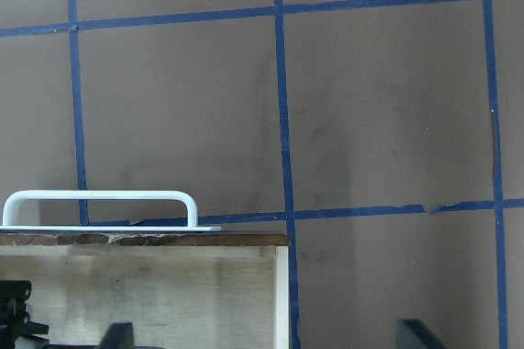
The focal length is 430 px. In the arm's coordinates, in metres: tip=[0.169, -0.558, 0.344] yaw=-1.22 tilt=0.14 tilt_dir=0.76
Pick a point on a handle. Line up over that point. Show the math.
Handle: at (15, 200)
Spot straight below the gripper: (258, 251)
Error right in the image ~ -0.211 m
Error up in the image ~ 0.044 m
Image right, in the arm's axes = (cos(yaw), sin(yaw)) = (cos(-1.22), sin(-1.22)) = (0.344, -0.939)
Image up, in the arm's axes = (-sin(yaw), cos(yaw)) = (0.939, 0.344)
Move = error right * image right + error up * image up = -0.211 * (0.344, -0.939) + 0.044 * (0.939, 0.344) = (-0.031, 0.213) m
Goal = tip + move = (0.169, -0.558) + (-0.031, 0.213) = (0.138, -0.345) m
Length of the move = sqrt((-0.031)**2 + 0.213**2) = 0.215 m
Already lined up (within 0.02 m)? 0.215 >= 0.02, so no
